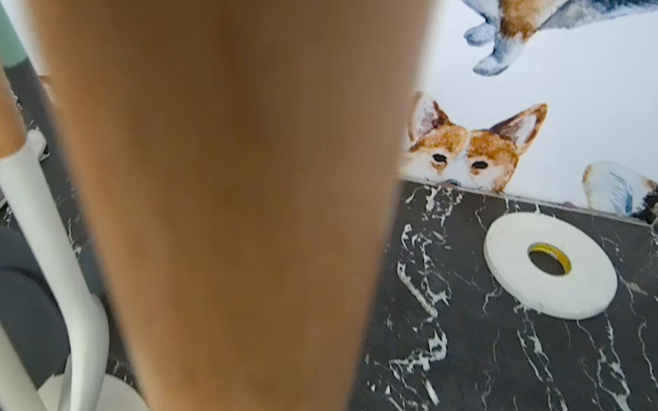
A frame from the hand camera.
Looking through the camera, point (413, 201) is about 58.3 cm away.
The camera's distance to point (586, 66) comes out to 53.8 cm.
Of point (591, 381) and point (628, 262), the one sitting further away is point (628, 262).
The image puts point (509, 300) at a depth of 51.3 cm.
Point (607, 394) is at a depth of 46.2 cm.
Seen from the camera, point (464, 341) lies at a depth of 47.4 cm.
